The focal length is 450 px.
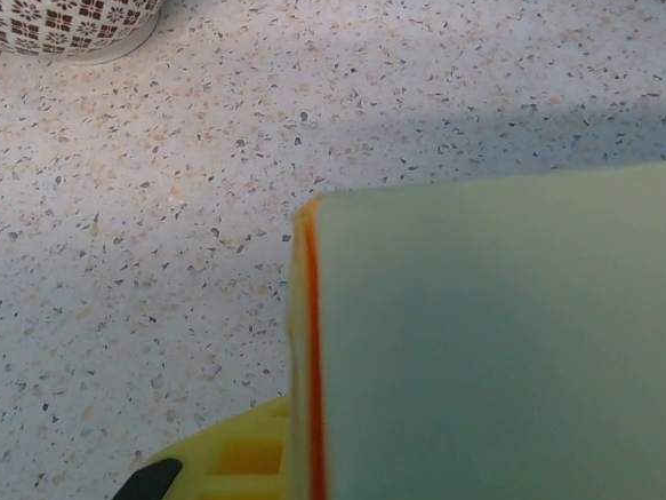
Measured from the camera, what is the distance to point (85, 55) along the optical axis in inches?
7.32

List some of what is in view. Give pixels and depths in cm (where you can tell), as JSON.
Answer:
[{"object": "box", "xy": [502, 354]}, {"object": "patterned bowl", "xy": [70, 16], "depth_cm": 14.8}]

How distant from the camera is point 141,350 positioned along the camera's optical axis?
0.14m

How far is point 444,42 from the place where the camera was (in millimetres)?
184

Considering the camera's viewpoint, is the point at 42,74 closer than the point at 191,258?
No

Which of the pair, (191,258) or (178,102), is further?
(178,102)

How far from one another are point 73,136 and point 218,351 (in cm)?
11.2

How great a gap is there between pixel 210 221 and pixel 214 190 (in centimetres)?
1.3

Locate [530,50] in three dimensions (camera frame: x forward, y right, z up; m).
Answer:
(0.179, 0.080, 0.081)

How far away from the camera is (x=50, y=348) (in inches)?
5.71

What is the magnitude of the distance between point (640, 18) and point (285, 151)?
156mm

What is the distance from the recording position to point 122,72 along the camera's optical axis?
191 mm

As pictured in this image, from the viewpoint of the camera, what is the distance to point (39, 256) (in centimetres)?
15.9

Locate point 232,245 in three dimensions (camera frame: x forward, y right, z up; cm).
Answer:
(15.5, -3.5, 0.2)

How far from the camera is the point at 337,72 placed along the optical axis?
7.16 inches

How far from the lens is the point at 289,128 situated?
0.566 feet

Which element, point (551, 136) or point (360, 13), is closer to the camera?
point (551, 136)

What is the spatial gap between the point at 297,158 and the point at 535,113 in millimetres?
91
